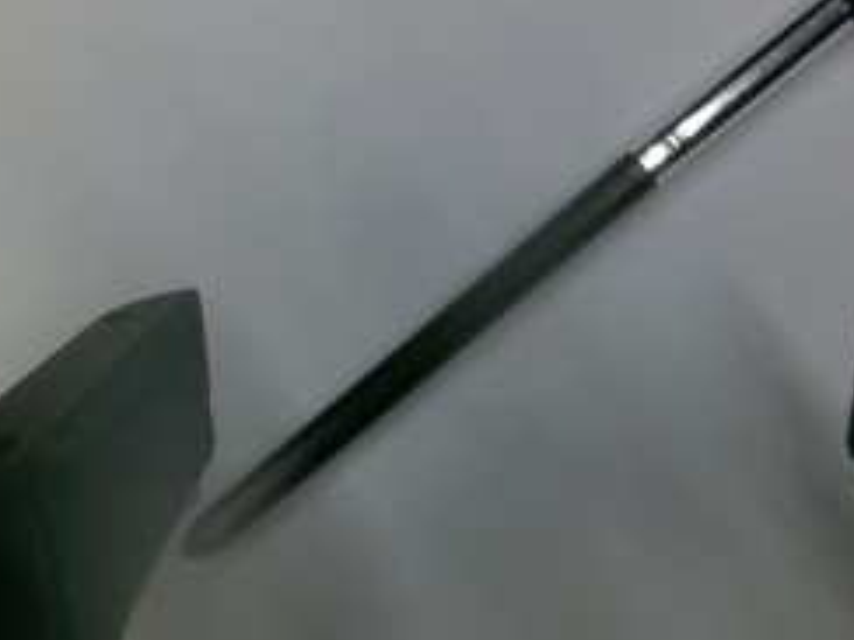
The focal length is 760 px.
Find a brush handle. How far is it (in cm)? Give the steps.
Position in the image: (624, 183)
Opposite edges: (188, 552), (642, 168)
Size in the image = sqrt((642 - 188)**2 + (552 - 168)**2) = 595 px
True size ~ 10.3 cm
Depth = focal length * true size / size in the image = 760 * 10.3 / 595 = 13.2 cm
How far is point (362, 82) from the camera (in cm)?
13.7
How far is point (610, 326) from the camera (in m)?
0.129
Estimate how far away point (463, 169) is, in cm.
13.3
